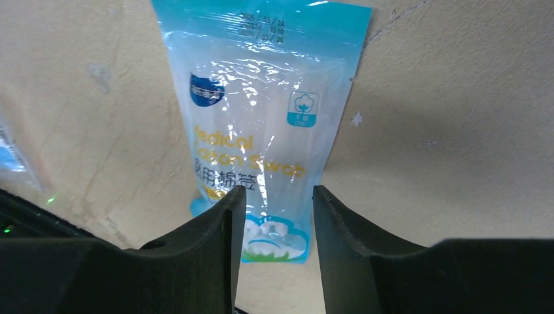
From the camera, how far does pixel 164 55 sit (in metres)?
0.15

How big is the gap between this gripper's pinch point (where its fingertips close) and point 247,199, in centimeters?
2.4

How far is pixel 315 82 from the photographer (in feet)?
0.42

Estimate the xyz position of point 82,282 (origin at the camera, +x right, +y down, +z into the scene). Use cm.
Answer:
(-2.3, 1.4, 3.3)

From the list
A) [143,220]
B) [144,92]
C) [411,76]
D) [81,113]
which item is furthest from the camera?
[143,220]

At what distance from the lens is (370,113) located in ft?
0.45

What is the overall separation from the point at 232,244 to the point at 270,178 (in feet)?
0.20

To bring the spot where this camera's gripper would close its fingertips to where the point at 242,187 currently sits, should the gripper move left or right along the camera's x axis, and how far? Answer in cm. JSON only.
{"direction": "left", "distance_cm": 1.8}

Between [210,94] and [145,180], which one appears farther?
[145,180]

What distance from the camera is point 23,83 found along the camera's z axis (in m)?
0.19

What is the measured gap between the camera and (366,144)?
0.15m

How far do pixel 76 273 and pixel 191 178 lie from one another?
16.7 centimetres

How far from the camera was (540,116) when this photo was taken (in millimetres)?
119

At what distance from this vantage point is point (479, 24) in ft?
0.35

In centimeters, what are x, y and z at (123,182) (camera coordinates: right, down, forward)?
(-12.2, 1.6, 21.7)

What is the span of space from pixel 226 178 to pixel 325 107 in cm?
6.7

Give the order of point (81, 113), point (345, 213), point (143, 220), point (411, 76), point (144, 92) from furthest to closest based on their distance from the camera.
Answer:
point (143, 220) → point (81, 113) → point (144, 92) → point (411, 76) → point (345, 213)

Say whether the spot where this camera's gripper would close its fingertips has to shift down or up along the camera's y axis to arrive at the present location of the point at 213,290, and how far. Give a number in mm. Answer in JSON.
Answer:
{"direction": "down", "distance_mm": 20}

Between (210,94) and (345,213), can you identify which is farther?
(210,94)

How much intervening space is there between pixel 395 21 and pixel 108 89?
162 millimetres

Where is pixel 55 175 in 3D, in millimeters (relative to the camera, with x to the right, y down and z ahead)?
(-191, 12, 236)

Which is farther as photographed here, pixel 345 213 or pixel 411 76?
pixel 411 76

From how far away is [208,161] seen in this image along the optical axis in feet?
0.51

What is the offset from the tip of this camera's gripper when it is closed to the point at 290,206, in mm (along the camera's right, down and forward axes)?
(6, 11, 19)

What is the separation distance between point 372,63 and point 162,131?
129mm

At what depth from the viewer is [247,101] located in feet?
0.45

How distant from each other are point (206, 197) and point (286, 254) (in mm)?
67
